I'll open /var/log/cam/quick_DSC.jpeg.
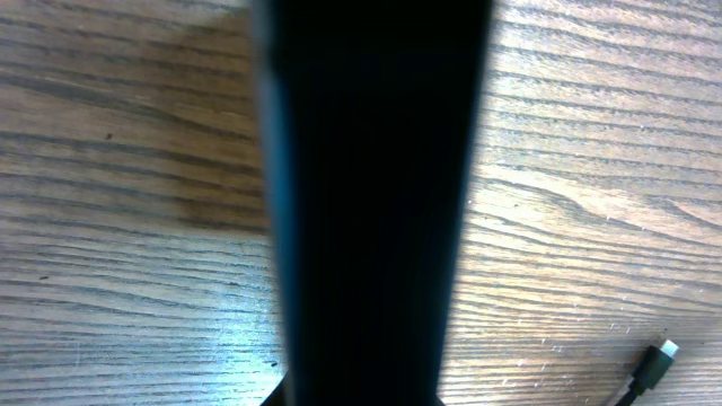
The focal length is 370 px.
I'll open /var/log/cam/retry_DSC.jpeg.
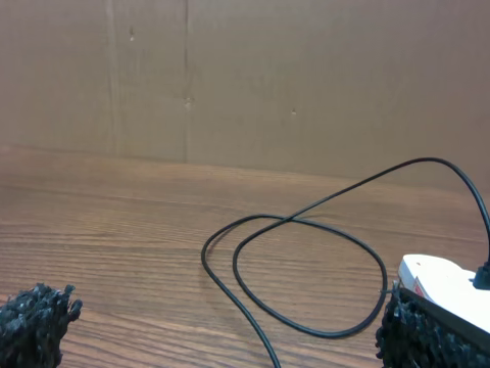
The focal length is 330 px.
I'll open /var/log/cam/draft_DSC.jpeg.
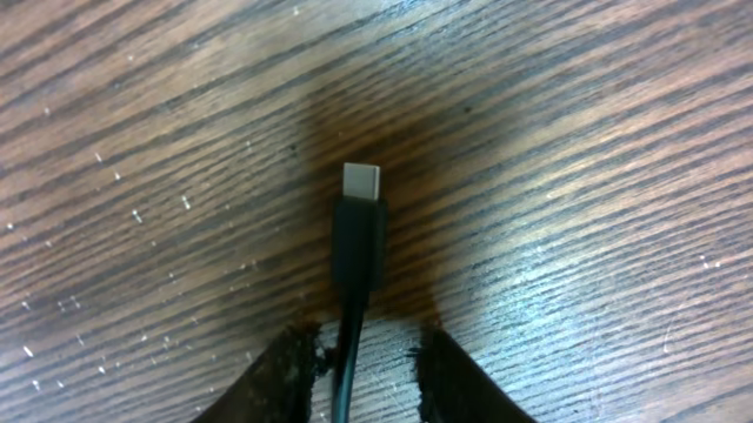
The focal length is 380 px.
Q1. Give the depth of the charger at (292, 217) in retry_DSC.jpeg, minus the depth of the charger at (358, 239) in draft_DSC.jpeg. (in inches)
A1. 15.3 inches

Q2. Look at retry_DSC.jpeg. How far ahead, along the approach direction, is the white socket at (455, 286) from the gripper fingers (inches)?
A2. 5.9 inches

